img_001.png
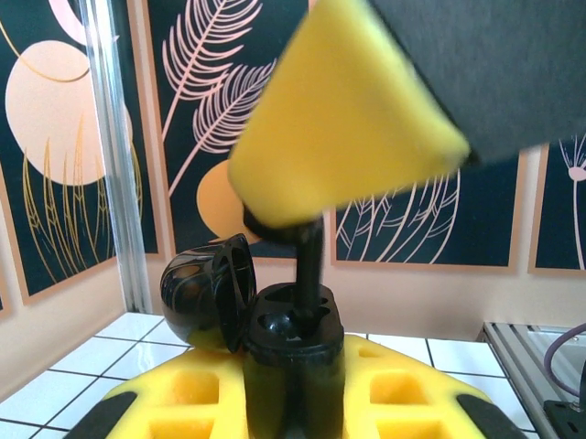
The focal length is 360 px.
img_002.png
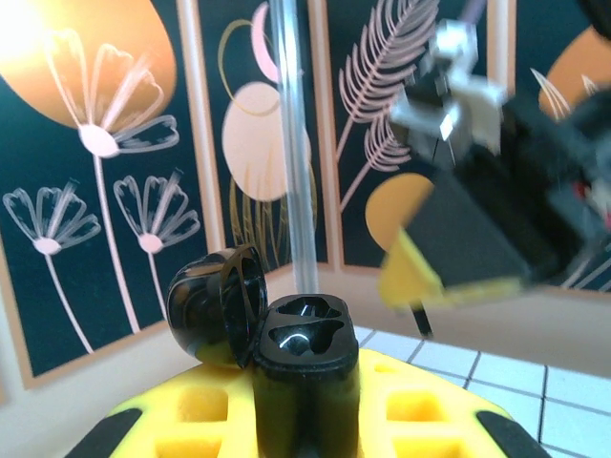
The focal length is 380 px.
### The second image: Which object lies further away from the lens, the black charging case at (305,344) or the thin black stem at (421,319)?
The thin black stem is further away.

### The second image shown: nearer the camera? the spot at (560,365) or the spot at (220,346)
Closer: the spot at (220,346)

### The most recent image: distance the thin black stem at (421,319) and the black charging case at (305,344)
13.9 cm or so.

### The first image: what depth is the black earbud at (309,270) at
Depth: 7.5 cm.

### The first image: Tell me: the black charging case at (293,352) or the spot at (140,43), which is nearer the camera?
The black charging case at (293,352), I think.

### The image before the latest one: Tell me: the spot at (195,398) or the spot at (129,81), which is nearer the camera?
The spot at (195,398) is closer to the camera.

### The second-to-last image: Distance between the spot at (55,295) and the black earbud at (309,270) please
It comes to 70.1 cm.

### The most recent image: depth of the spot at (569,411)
Roughly 50.2 cm.

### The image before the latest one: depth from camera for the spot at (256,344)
Roughly 7.1 cm from the viewpoint.

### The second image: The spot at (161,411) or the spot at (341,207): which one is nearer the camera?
The spot at (161,411), it seems.

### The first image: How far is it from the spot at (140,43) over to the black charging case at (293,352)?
My estimate is 78.8 cm.

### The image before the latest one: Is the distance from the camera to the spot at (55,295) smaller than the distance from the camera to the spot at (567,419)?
No

